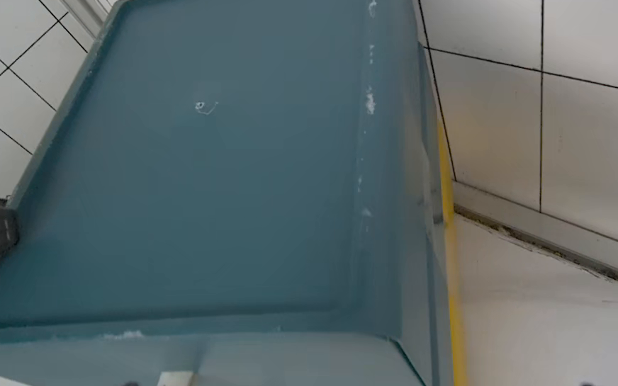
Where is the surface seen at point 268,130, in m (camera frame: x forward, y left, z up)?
(0.207, 0.017, 0.026)

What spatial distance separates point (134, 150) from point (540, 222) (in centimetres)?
30.4

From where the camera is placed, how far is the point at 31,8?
633mm

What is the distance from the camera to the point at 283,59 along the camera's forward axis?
9.03 inches

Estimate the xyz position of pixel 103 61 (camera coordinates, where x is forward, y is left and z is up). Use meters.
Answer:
(0.289, 0.119, 0.073)

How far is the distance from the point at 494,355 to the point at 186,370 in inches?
8.90

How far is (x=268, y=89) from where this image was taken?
8.70 inches

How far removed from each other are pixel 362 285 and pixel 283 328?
2.7 cm

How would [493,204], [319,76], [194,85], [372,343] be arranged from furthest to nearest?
[493,204], [194,85], [319,76], [372,343]

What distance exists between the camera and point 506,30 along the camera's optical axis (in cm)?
26.5

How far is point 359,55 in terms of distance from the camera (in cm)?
21.1

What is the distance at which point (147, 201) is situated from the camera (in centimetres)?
20.9

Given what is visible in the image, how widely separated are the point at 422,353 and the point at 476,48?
0.194m

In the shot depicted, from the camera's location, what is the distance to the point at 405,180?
0.590ft

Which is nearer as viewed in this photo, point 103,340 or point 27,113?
point 103,340

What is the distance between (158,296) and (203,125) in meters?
0.077

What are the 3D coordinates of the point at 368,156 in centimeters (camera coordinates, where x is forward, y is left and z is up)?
(17.6, -2.3, 1.3)

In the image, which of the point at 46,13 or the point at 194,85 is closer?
the point at 194,85

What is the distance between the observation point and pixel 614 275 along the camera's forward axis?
330 millimetres

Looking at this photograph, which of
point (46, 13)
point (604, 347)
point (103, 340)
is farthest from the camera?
point (46, 13)

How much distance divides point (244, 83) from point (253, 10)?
5.6cm

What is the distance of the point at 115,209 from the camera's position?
0.213 m

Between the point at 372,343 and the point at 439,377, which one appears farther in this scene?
the point at 439,377
